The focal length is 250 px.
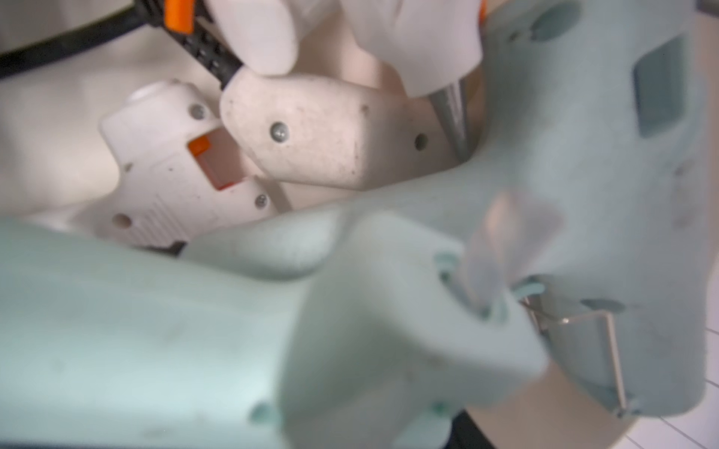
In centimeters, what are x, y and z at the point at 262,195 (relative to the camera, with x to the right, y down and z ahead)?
(-3.1, -1.0, 8.8)

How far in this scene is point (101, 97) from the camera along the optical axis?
3.16 inches

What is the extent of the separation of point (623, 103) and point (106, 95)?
0.140 m

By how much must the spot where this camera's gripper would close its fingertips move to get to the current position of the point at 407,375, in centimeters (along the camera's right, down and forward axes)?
(1.0, -2.5, -4.9)

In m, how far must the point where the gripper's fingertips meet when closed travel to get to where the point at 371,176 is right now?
0.067

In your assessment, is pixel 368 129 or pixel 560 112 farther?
pixel 368 129

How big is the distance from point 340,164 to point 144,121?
0.194 ft

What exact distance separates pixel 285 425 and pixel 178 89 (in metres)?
0.086

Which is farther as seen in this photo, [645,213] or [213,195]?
[213,195]

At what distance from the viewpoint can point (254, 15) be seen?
63 millimetres

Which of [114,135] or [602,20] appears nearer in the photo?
[602,20]

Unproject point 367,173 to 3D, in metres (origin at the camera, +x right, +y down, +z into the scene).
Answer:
(0.006, -0.017, 0.089)

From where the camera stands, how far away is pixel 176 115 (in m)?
0.075

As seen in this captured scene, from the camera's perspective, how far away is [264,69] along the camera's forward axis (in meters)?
0.073

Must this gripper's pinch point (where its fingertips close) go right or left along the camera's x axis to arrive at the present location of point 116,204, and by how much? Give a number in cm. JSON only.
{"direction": "left", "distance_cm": 7.1}

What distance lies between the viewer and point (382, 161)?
0.289 ft

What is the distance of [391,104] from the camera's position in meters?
0.083

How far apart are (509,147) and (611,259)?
0.122 ft

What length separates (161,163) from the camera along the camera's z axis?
76mm

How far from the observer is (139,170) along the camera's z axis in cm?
7.6

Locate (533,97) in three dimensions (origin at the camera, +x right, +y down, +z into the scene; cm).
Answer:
(4.1, -2.7, 5.7)

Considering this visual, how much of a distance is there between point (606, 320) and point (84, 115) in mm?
168

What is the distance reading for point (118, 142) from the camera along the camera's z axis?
2.87 inches

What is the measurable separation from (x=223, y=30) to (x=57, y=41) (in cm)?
5.0
